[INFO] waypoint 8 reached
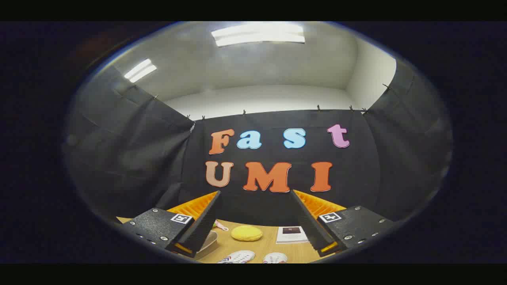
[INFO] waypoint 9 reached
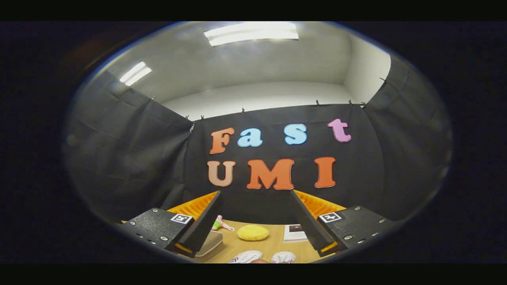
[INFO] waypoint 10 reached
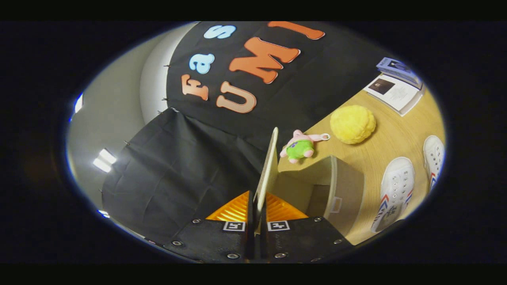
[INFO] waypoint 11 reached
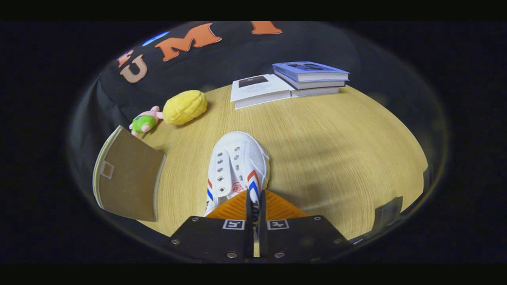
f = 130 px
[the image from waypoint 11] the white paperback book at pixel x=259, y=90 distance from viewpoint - 0.291 m
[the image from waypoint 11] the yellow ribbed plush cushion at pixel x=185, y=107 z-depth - 0.287 m
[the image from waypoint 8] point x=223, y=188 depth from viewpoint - 0.874 m
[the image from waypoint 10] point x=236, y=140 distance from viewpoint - 0.976 m
